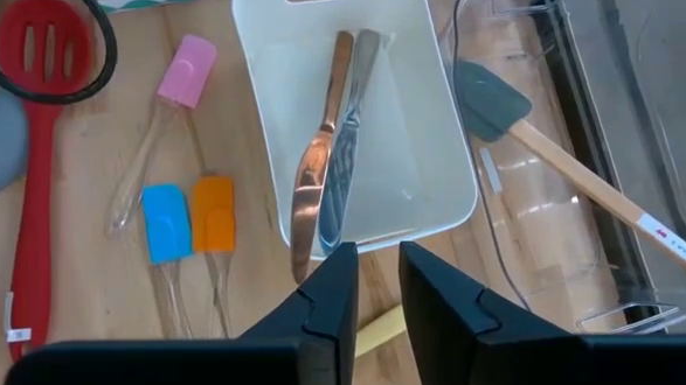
Of the surface at (466, 356) and the copper knife seen at (316, 165), the one nearer the lens is the surface at (466, 356).
Seen from the camera, the metal knife seen at (345, 141) lies at a depth of 28.0 cm.
The real-world distance between the copper knife seen at (316, 165) and the surface at (431, 56) is approximately 11.8 cm.
A string stretched from the metal knife seen at (345, 141) to the surface at (333, 48) would measure 11.3 cm.
The direct distance between the surface at (292, 162) and the surface at (526, 22) works out to 28.0 cm.
